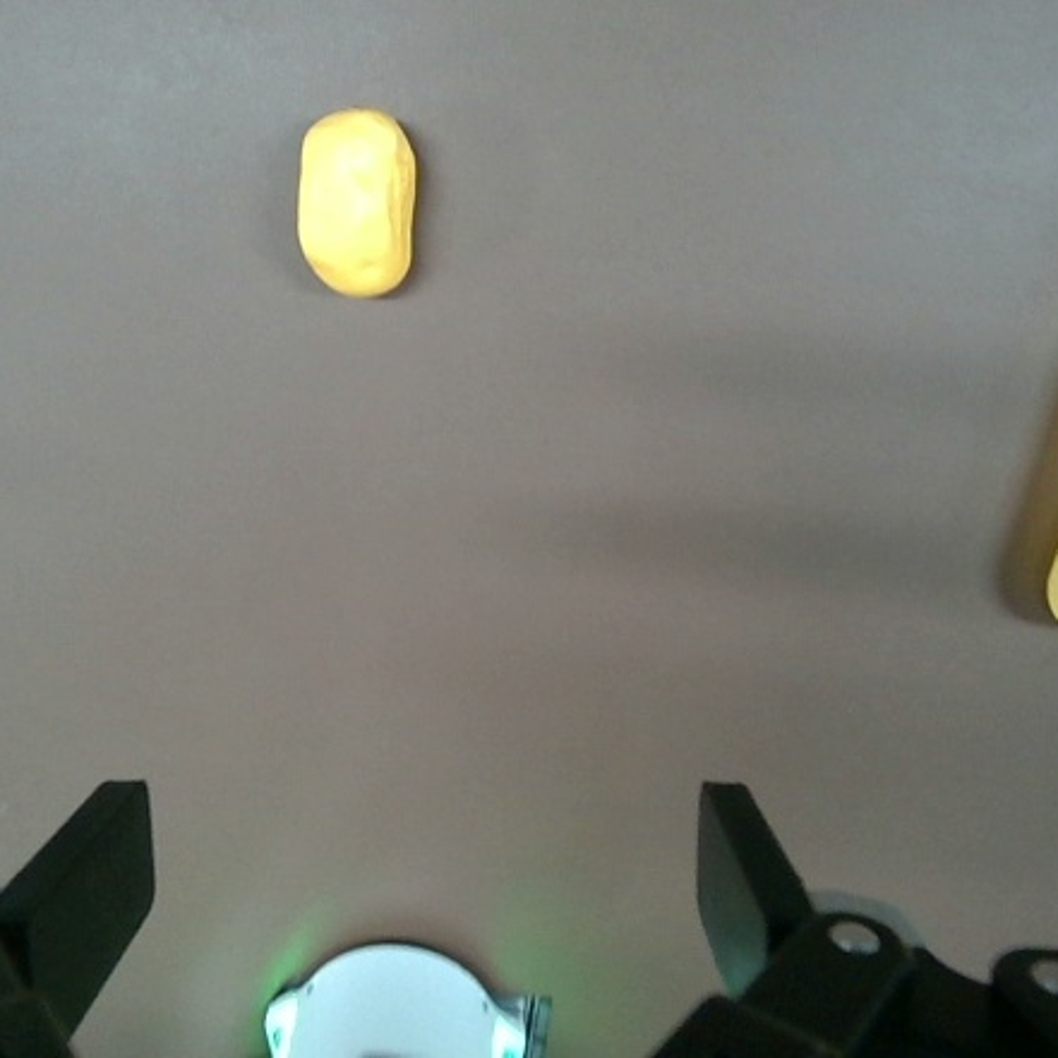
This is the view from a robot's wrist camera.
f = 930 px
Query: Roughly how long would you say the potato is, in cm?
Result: 9.2
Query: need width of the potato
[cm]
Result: 5.9
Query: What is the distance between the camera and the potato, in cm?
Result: 46.1
